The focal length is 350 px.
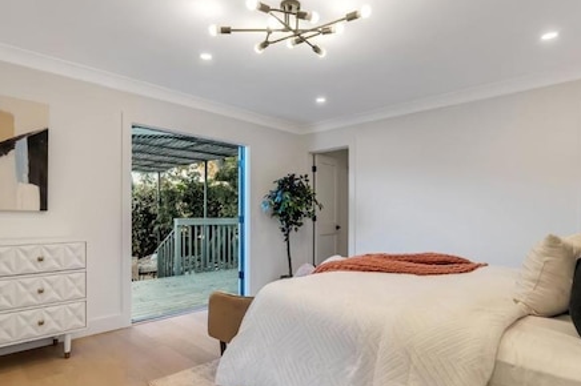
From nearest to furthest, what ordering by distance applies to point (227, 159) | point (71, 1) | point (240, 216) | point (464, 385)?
point (464, 385) < point (71, 1) < point (240, 216) < point (227, 159)

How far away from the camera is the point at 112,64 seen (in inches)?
127

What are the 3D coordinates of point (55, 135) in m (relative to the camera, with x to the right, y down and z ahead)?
(-2.09, -0.50, 3.10)

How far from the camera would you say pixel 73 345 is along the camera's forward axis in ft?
9.55

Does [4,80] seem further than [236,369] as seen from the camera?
Yes

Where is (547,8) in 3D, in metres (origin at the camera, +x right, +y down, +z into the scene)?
(1.66, -1.18, 2.49)

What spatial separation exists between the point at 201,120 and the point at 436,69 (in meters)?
2.54

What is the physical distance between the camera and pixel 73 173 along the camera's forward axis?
126 inches

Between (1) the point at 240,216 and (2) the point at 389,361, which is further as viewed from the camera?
(1) the point at 240,216

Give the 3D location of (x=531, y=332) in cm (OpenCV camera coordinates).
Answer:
(89, 52, 130)

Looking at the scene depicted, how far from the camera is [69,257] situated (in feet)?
8.83

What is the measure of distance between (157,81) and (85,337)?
8.48ft

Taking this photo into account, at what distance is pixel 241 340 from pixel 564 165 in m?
3.37

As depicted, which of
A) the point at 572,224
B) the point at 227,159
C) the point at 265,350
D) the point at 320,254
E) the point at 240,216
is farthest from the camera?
the point at 227,159

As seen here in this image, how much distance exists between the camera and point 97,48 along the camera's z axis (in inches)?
115

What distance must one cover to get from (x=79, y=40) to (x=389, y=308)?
9.64 ft

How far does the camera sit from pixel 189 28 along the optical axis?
2.64 m

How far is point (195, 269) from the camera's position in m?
6.41

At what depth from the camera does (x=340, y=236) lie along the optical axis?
20.5ft

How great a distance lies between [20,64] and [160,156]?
3671 mm

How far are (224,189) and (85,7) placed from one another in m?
4.86

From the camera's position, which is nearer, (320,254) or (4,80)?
(4,80)

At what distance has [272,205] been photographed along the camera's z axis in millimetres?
4814
